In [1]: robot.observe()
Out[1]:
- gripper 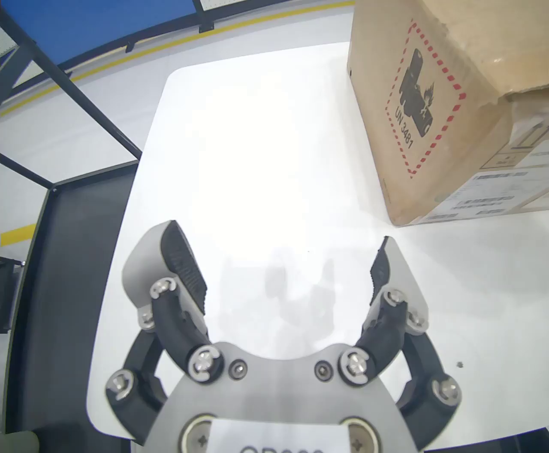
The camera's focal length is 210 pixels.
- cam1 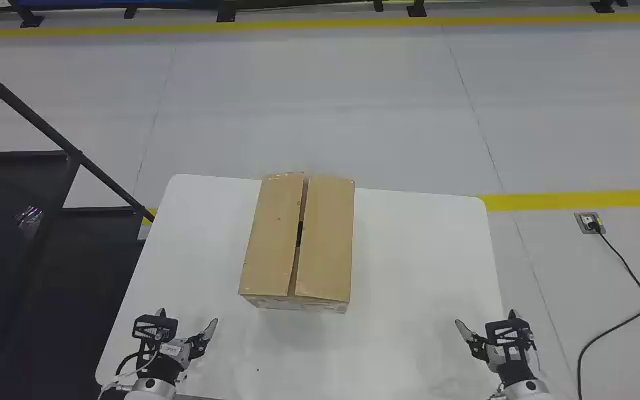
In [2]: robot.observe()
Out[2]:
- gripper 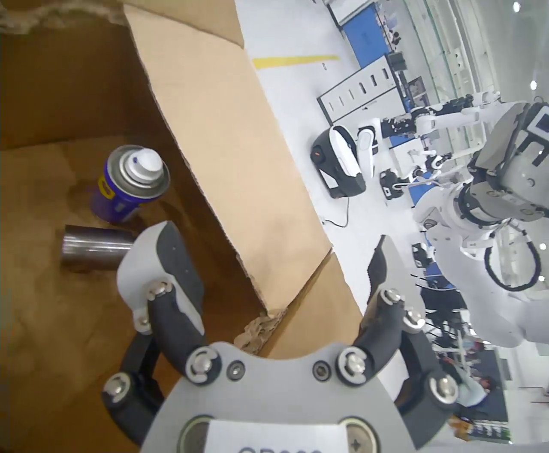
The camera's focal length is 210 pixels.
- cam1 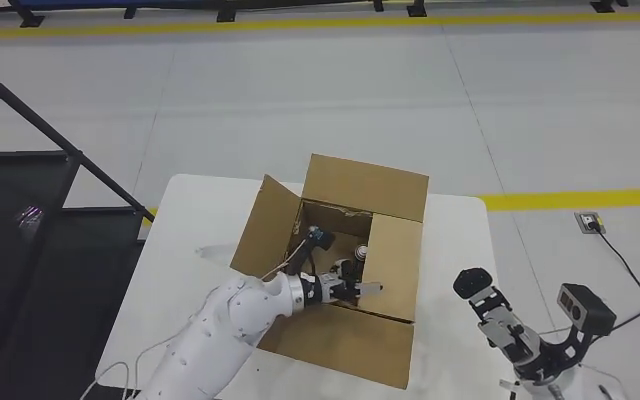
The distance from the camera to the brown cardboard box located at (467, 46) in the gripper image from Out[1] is 10.5 centimeters.
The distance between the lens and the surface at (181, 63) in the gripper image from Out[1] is 149.2 centimeters.
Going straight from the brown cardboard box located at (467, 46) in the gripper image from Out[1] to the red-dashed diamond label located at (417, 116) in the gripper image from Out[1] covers 5.9 centimeters.
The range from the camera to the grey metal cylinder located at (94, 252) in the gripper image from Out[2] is 17.3 centimeters.
